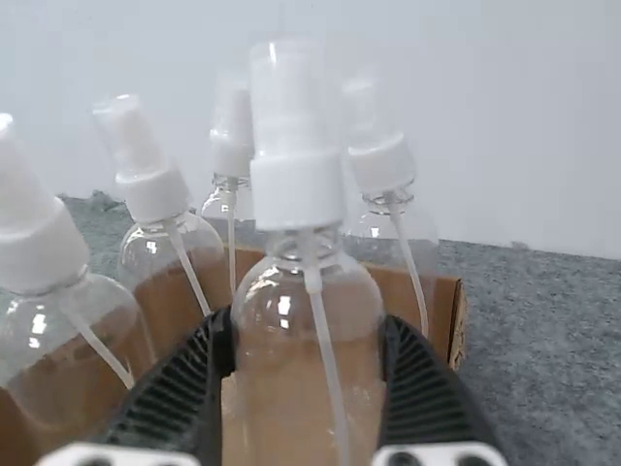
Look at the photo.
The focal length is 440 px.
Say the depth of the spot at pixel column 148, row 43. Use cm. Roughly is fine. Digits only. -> 37
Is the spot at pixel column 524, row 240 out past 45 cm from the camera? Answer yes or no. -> no
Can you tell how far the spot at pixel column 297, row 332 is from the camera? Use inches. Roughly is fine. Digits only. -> 5
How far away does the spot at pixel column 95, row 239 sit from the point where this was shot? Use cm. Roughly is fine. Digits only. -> 39
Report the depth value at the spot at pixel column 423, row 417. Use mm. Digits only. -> 88
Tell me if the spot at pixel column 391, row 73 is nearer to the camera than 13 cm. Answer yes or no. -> no
